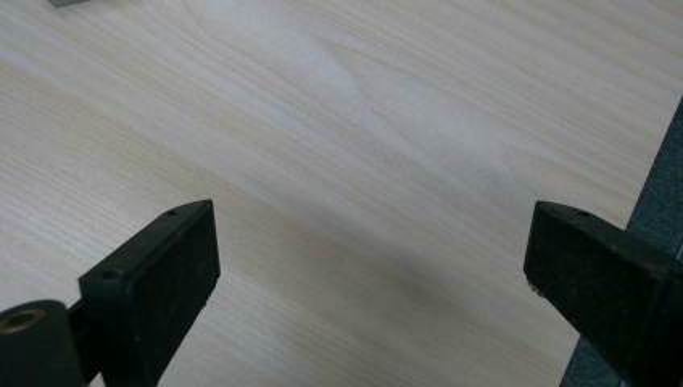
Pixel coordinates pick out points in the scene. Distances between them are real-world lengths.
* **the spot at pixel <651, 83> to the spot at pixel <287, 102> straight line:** 15.3cm.
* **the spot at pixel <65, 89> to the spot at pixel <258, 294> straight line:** 11.3cm.
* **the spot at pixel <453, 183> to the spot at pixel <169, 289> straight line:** 10.8cm.
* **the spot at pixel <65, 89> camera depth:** 14.0cm.
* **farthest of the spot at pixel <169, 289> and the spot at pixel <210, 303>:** The spot at pixel <210, 303>.
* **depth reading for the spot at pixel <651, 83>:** 14.6cm.
